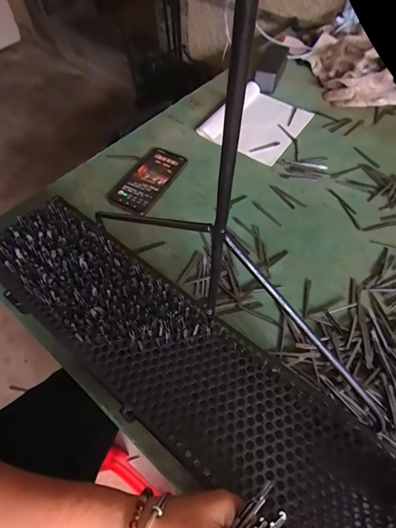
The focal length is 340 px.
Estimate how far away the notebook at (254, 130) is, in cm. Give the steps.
Edge pixels: (196, 131), (313, 114)
True span parallel to the image plane ≈ 24.8 cm
Apparent span = √((313 - 196)² + (131 - 114)²) = 118 px
Depth = focal length × true span / apparent span = 340 × 24.8 / 118 = 71.5 cm
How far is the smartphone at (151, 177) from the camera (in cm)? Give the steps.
Edge pixels: (172, 152), (122, 209)
True span parallel to the image plane ≈ 13.9 cm
Apparent span = √((172 - 122)² + (209 - 152)²) = 76 px
Depth = focal length × true span / apparent span = 340 × 13.9 / 76 = 62.2 cm
